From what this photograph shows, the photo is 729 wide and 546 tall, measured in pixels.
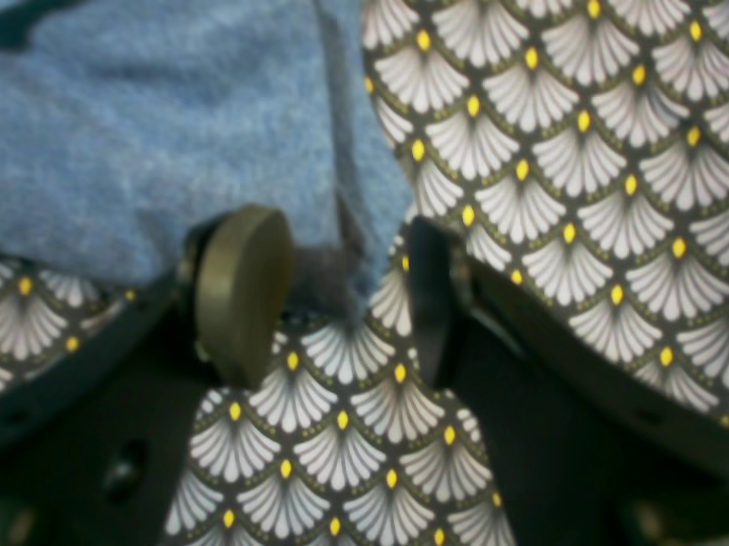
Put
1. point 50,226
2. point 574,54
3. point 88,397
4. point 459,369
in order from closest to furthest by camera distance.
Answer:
1. point 88,397
2. point 459,369
3. point 50,226
4. point 574,54

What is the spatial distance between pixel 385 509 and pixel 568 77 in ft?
0.556

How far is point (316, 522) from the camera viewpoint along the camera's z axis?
15.0cm

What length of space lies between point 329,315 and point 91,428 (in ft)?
0.290

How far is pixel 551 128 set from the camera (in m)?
0.152

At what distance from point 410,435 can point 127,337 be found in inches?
4.41

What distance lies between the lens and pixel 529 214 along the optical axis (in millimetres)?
154

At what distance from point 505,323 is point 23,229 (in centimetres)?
14.3

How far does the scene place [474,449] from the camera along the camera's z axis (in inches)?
6.11

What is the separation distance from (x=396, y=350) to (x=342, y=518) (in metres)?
0.065

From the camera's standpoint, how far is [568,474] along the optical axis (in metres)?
0.064

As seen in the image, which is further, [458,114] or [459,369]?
[458,114]

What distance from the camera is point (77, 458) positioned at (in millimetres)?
54

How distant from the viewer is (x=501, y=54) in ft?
0.489

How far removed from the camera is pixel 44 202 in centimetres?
12.5

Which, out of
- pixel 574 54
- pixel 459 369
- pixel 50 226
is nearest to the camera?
pixel 459 369

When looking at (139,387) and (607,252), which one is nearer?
(139,387)

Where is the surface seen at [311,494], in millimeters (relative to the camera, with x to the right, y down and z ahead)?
(-19, 80, 150)

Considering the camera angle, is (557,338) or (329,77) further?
(329,77)

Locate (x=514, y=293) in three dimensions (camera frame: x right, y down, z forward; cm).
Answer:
(2.9, 0.4, 8.4)

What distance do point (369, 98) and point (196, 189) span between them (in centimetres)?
6.7

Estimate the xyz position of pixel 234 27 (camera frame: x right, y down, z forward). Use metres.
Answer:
(-0.040, -0.076, 0.126)

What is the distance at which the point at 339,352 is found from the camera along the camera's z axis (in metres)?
0.148
